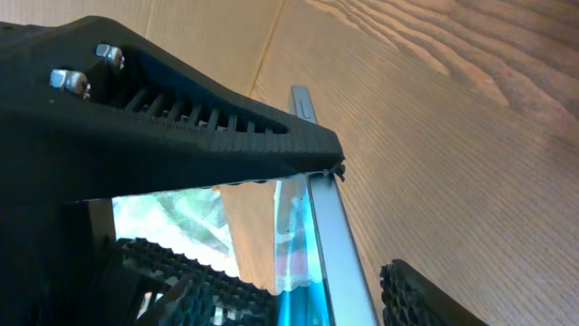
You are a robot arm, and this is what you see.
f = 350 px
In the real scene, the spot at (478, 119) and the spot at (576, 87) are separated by 60 mm, point to point.
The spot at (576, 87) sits 200 mm from the camera.
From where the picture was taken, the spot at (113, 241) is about 144 mm away.
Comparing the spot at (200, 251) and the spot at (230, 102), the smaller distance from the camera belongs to the spot at (230, 102).
